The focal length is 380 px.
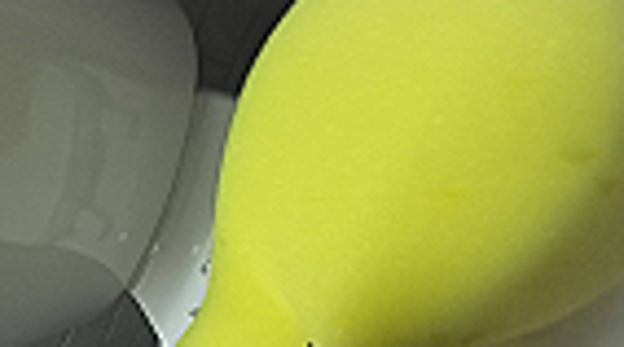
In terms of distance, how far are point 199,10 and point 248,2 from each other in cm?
7.7

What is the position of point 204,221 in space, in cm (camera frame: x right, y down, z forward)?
(-9.7, 4.4, 33.8)

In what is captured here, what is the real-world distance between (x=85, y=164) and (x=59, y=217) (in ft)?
0.151

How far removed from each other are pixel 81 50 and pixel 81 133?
2.38 inches

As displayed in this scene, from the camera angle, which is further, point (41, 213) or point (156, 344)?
point (156, 344)

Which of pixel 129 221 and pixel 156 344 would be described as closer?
pixel 129 221

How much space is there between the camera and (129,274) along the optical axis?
356 mm

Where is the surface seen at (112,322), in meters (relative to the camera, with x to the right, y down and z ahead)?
(-0.372, 0.279, 0.677)

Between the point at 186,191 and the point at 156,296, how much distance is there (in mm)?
108

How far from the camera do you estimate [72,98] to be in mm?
265

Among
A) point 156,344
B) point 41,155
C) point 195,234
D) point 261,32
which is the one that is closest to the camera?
point 41,155

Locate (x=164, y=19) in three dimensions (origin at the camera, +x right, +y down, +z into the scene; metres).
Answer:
(-0.128, -0.134, 0.326)

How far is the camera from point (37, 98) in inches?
9.77

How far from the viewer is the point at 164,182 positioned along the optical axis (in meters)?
0.340

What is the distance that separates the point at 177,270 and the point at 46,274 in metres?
0.106

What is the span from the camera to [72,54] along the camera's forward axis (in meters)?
0.261

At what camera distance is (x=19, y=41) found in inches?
9.31

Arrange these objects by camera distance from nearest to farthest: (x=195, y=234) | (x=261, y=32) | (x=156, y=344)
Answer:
1. (x=195, y=234)
2. (x=261, y=32)
3. (x=156, y=344)

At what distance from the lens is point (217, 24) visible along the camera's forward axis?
54.1cm

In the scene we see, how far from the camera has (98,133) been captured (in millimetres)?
284

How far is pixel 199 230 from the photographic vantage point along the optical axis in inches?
13.36

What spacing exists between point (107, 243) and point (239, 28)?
0.376 meters

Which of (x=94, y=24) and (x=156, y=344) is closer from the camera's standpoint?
(x=94, y=24)
